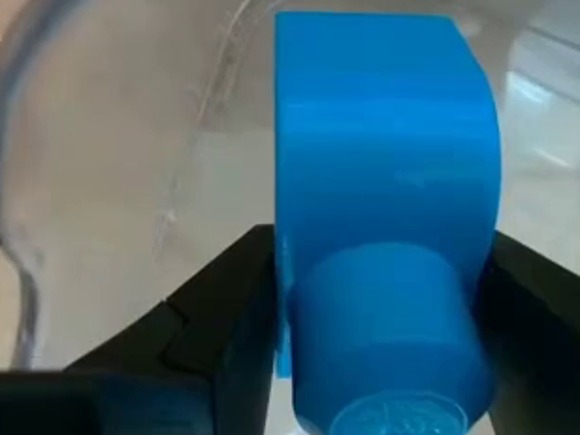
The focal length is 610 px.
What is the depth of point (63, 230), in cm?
16.0
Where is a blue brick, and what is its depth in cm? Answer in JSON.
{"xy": [383, 204], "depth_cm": 8.3}
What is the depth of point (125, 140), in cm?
15.2
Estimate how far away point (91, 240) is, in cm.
16.2
